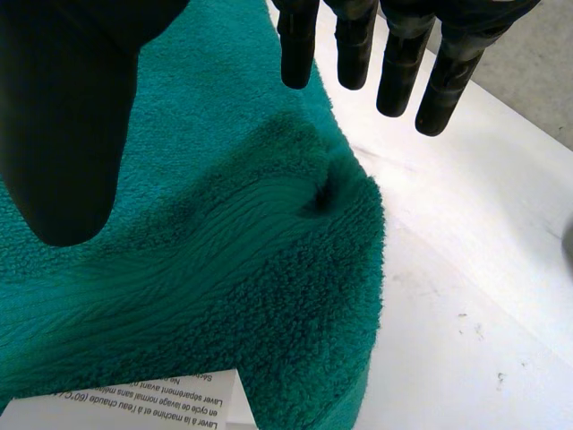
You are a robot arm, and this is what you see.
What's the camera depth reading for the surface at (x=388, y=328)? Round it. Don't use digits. Seventeen centimetres
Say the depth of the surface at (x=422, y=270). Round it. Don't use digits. Twenty-one centimetres
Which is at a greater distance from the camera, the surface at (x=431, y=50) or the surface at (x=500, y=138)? The surface at (x=431, y=50)
